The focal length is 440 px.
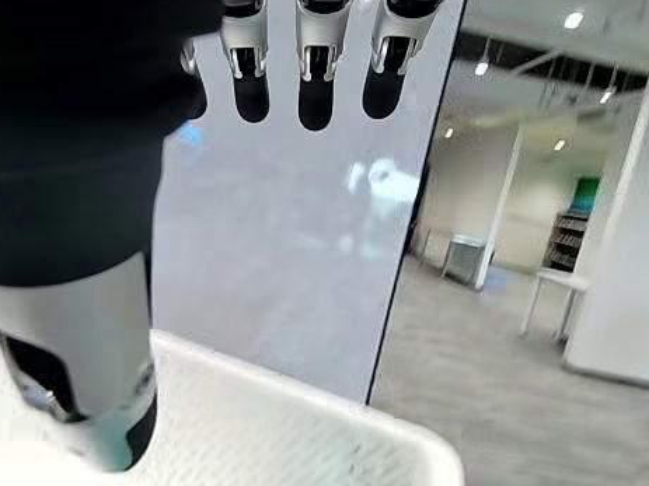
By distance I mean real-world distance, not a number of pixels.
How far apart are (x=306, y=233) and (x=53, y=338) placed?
2.005 feet

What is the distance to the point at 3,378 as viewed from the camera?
0.35 metres

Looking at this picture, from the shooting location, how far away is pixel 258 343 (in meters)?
0.68

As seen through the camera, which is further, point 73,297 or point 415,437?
point 415,437

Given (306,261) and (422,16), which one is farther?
(306,261)

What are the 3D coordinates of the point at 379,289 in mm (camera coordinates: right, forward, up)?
(85, 710, -73)

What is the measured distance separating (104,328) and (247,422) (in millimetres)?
345

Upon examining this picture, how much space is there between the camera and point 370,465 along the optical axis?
33.4 cm

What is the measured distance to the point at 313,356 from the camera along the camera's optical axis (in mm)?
700

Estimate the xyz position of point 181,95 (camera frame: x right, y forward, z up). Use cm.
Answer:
(-1.9, 5.8, 2.0)

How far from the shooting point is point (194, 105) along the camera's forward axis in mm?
62

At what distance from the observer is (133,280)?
0.07m

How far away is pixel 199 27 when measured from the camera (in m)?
0.06

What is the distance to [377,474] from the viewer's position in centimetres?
33.2

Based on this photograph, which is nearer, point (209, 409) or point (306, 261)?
point (209, 409)

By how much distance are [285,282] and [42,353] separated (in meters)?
0.61

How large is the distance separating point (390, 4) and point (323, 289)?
0.58 metres
